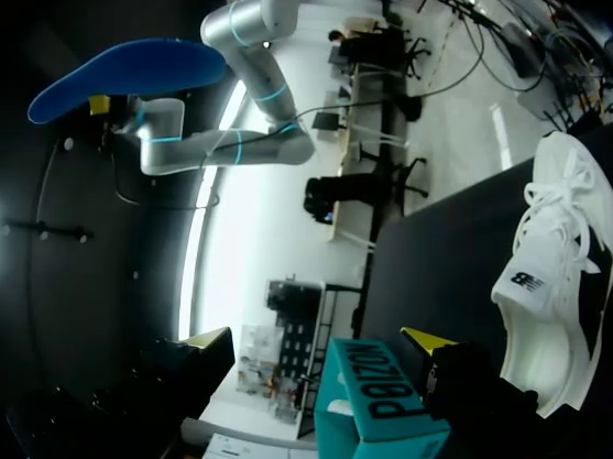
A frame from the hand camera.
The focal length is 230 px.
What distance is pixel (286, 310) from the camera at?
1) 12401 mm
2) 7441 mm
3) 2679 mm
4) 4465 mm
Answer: 3
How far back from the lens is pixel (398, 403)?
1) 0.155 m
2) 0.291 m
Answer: 2
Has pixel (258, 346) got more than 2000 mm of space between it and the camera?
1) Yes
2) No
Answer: 1
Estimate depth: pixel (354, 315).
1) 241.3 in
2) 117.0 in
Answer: 2
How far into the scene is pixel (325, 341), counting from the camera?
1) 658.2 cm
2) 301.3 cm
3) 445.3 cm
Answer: 2
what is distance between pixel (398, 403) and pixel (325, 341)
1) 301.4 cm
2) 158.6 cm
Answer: 1
